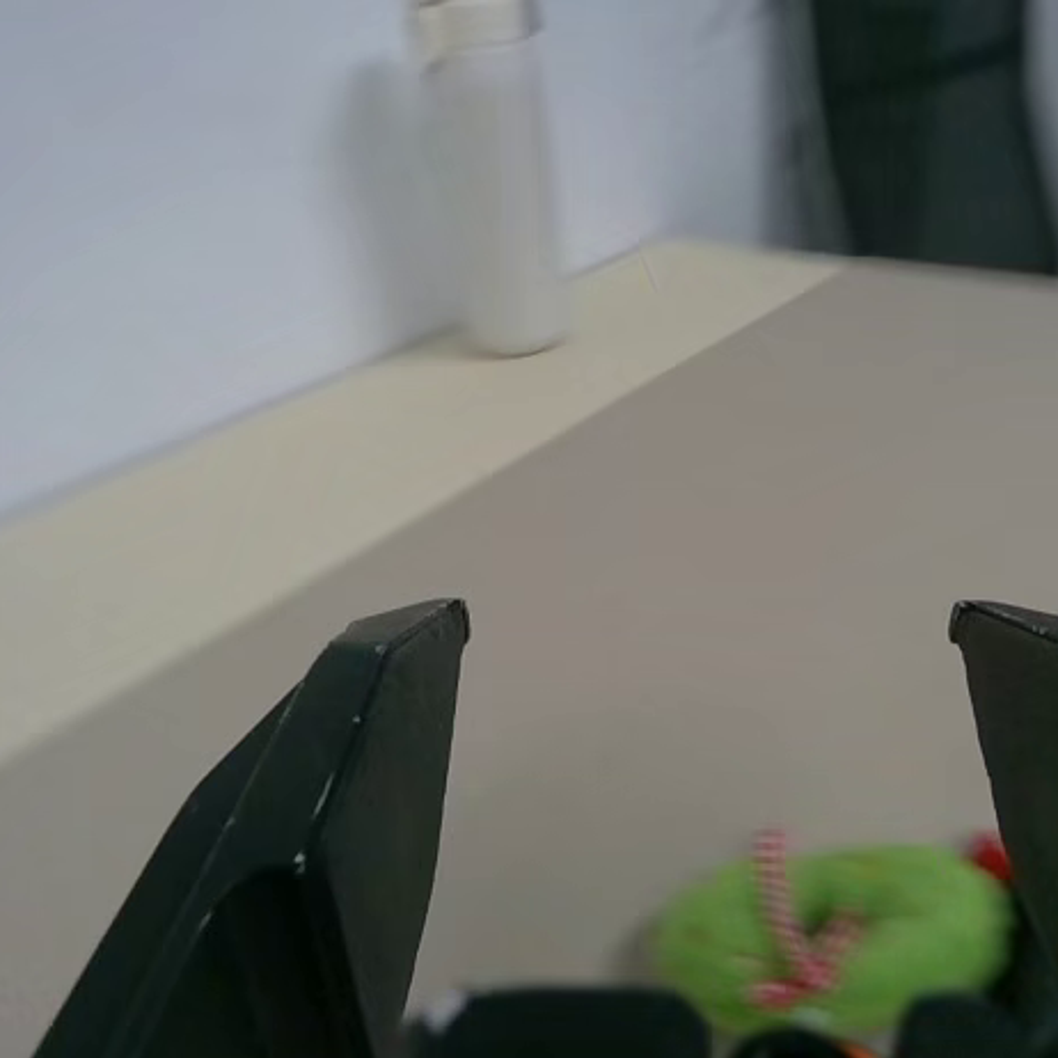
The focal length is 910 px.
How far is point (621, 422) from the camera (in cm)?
52.5
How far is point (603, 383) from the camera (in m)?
0.576
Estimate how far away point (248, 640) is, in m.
0.380
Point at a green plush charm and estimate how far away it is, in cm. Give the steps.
Location: (818, 940)
Opposite edges: (658, 931), (1008, 938)
Size in the image = √((1008 - 658)² + (938 - 931)²) = 350 px
True size ≈ 8.1 cm
Distance = focal length · true size / size in the image = 910 · 8.1 / 350 = 21.1 cm
